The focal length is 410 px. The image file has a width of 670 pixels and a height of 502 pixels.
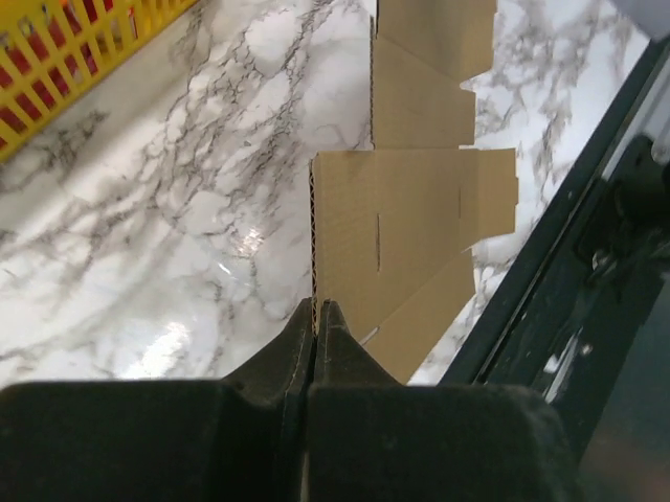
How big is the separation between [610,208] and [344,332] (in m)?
0.47

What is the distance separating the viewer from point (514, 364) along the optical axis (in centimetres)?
39.8

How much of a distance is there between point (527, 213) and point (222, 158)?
31.7 centimetres

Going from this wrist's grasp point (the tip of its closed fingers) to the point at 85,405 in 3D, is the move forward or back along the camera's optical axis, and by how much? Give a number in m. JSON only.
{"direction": "back", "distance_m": 0.117}

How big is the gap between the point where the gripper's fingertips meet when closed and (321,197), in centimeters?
4.1

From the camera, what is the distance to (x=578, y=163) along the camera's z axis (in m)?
0.47

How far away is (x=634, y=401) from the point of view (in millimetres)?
419

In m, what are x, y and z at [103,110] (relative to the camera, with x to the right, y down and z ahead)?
(-0.201, -0.125, 0.347)

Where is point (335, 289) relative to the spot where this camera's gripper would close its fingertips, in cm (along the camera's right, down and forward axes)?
(0.5, -0.5, 1.6)

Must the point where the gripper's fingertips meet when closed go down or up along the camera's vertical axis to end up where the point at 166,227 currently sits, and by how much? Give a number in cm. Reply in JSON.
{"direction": "up", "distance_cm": 4.3}

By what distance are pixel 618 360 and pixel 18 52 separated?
57.3cm

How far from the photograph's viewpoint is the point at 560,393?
1.312 feet

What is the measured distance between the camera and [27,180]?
32.2 cm

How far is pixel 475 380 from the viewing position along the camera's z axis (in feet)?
1.27

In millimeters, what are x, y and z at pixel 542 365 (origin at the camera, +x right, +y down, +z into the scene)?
(204, 109, 404)

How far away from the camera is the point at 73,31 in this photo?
11.05 inches

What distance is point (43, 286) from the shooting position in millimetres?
310

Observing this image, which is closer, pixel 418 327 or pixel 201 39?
pixel 418 327

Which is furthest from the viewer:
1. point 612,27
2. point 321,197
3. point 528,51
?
point 612,27

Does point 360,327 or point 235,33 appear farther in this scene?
point 235,33

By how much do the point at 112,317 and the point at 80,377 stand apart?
4.8 cm

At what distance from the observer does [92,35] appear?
29.5 cm

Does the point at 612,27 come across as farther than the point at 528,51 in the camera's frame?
Yes

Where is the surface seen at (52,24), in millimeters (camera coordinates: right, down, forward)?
(-182, -148, 260)

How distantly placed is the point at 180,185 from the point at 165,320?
115 mm

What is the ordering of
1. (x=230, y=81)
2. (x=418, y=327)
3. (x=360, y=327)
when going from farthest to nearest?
(x=230, y=81)
(x=418, y=327)
(x=360, y=327)

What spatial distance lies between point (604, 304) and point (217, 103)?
445 mm
